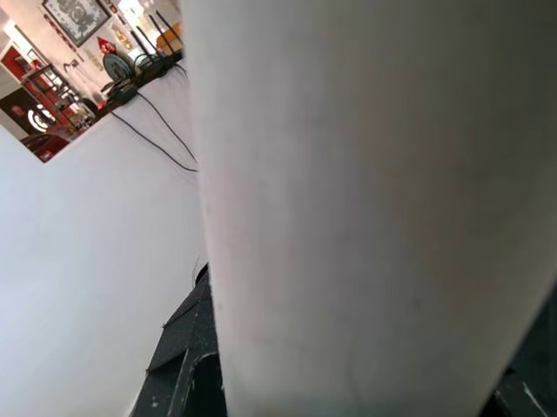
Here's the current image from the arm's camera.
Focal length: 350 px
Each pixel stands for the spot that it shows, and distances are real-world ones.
How long would a straight line from pixel (x=353, y=186) to pixel (x=253, y=297) be? A rough figure will do. Approx. 3 centimeters.
How long would a straight line from the tube at pixel (x=365, y=199) to pixel (x=310, y=140) be? A rough figure will do. Approx. 1 centimeter.
How long would a straight line from pixel (x=382, y=374) to pixel (x=387, y=196) be? A rough figure will do. Approx. 3 centimeters.
